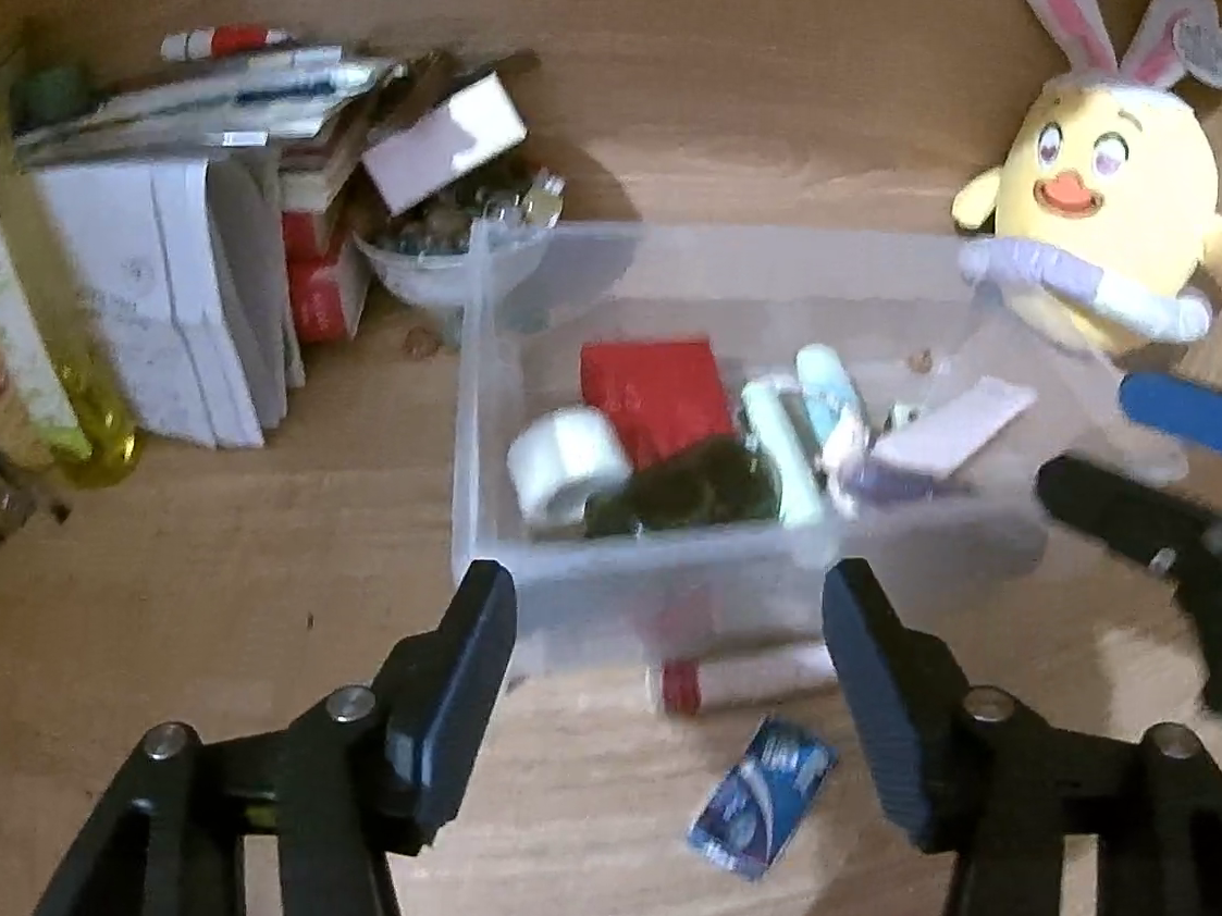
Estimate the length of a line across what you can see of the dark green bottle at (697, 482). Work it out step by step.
True span ≈ 5.7 cm
Endpoints: (599, 494), (772, 474)
Span in pixels = sqrt((772 - 599)^2 + (494 - 474)^2) = 174 px
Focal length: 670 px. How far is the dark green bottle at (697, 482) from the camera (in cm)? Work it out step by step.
Distance from the camera = focal length * true span / span in pixels = 670 * 5.7 / 174 = 21.9 cm
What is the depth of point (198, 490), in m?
0.23
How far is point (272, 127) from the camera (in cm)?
19.5
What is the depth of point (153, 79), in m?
0.26
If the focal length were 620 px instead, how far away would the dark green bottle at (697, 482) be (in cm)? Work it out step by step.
Distance from the camera = focal length * true span / span in pixels = 620 * 5.7 / 174 = 20.3 cm
